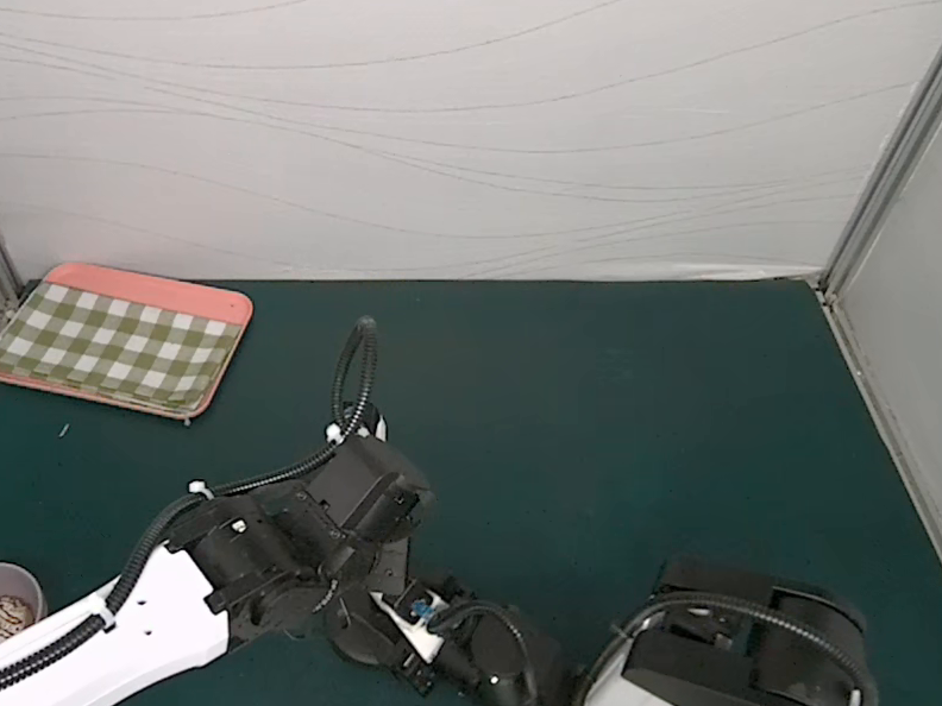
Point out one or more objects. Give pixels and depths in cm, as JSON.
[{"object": "pink plastic tray", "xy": [119, 285], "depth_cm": 123.2}, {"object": "green white checkered cloth", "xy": [92, 344], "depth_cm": 116.2}]
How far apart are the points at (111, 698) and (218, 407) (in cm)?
65.8
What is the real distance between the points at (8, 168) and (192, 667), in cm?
83.1
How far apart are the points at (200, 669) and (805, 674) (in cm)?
35.5
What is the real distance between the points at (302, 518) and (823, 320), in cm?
93.2
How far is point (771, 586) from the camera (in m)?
0.549
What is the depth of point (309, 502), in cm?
57.5
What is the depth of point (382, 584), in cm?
68.5
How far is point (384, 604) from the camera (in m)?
0.763
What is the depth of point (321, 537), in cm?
56.9
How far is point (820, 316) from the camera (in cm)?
122.9
